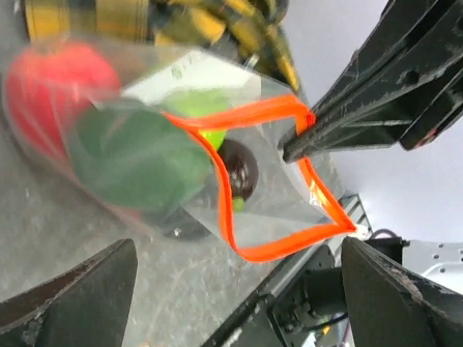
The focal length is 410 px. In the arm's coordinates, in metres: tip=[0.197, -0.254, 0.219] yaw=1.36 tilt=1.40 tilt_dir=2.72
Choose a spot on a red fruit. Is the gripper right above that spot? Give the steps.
Red fruit: pixel (53, 80)
Where the gripper would land: (2, 305)
Offset right in the image ≈ -0.034 m (measured parallel to the ground, though from here the point appears right of the landing spot)
Offset up in the image ≈ 0.122 m
Image right, in the arm's axes = (cos(yaw), sin(yaw)) = (cos(1.36), sin(1.36)) = (0.209, 0.978)
Image up, in the arm's axes = (-sin(yaw), cos(yaw)) = (-0.978, 0.209)
Move = offset right × image right + offset up × image up = -0.034 × (0.209, 0.978) + 0.122 × (-0.978, 0.209) = (-0.126, -0.008) m
Target = tip + move = (0.197, -0.254) + (-0.126, -0.008) = (0.071, -0.262) m
Length of the move = √((-0.126)² + (-0.008)²) = 0.126 m
Lined up (within 0.02 m)? 0.126 ≥ 0.02, so no
